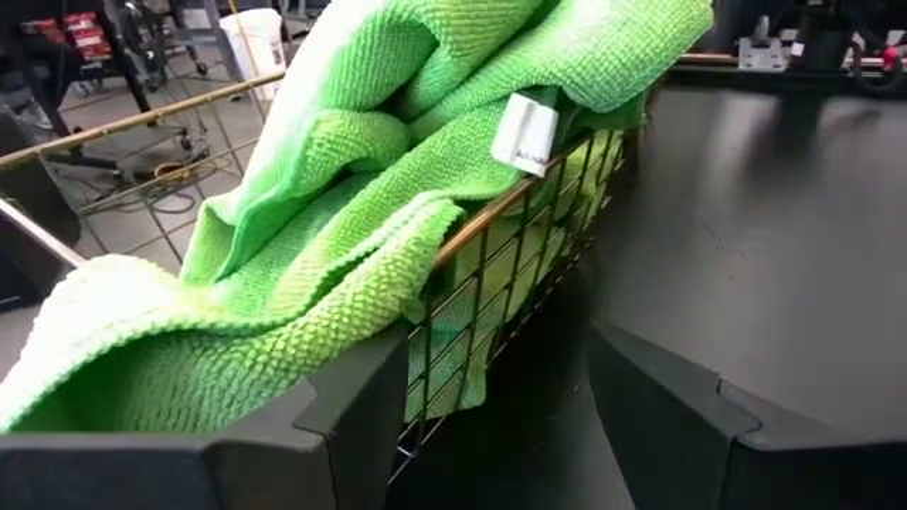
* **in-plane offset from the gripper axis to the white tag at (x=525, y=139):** Right: 0.9 centimeters, up: 4.3 centimeters
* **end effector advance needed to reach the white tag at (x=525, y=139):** 4.0 centimeters
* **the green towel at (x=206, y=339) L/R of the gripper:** Left
